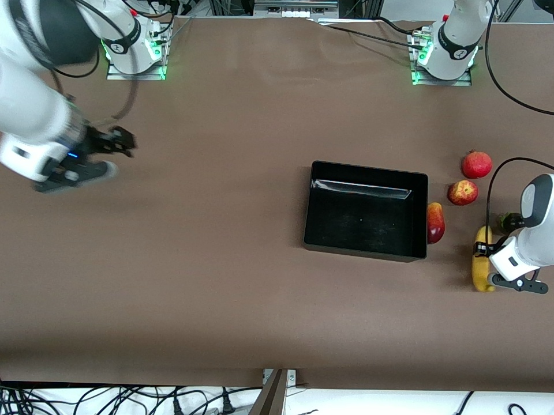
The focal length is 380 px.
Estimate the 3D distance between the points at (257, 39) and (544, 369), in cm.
129.8
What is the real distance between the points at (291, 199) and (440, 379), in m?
0.621
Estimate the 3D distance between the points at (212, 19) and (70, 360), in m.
1.161
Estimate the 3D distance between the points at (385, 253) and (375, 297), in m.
0.124
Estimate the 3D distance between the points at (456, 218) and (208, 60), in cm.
94.9
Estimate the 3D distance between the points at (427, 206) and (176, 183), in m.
0.738
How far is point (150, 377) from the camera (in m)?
0.963
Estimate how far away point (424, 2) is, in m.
2.245
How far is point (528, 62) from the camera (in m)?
1.279
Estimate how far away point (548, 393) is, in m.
0.955
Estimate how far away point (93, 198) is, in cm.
112.2
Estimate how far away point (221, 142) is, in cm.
118.4
